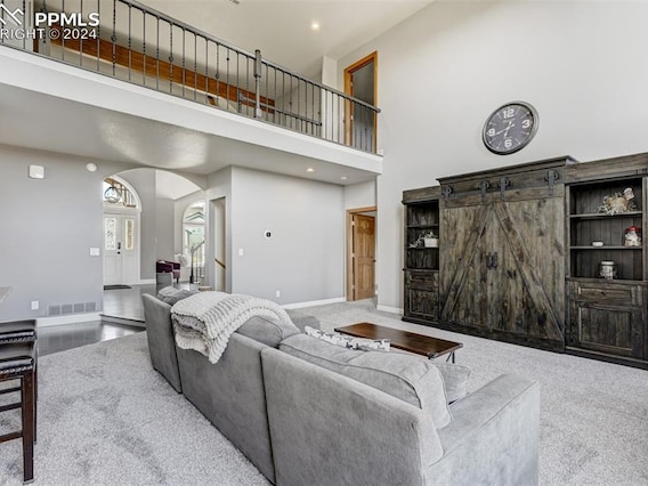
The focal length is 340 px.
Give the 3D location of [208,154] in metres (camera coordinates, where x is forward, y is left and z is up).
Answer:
(5.10, 1.72, 1.31)

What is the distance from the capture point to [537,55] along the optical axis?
4.45m

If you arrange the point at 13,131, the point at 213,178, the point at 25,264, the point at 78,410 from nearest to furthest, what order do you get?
the point at 78,410 → the point at 13,131 → the point at 25,264 → the point at 213,178

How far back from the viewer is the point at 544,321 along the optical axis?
3.97 metres

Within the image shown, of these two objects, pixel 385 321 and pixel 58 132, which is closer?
pixel 58 132

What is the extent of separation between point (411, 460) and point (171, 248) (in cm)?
1109

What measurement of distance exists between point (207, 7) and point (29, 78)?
352 cm

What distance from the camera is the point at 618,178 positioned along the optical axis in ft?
11.7

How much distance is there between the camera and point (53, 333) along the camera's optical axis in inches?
178

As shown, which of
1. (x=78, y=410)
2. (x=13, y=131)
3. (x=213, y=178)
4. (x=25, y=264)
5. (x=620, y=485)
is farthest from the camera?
(x=213, y=178)

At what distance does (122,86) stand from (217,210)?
327cm

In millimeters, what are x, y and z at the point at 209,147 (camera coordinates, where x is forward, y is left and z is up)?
(4743, 1583, 1315)

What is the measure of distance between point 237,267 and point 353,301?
2678mm

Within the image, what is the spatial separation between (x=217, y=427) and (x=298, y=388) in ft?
3.80

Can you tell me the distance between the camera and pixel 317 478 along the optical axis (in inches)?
52.2

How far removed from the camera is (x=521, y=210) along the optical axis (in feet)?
13.7

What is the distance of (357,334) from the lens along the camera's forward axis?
129 inches

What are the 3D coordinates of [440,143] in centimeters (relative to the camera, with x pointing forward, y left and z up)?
(549, -185, 159)

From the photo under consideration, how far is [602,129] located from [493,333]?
2.70m

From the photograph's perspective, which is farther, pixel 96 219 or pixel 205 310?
pixel 96 219

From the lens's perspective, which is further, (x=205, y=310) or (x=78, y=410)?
(x=78, y=410)

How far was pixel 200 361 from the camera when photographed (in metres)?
2.21

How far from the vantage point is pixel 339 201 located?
7.33 m
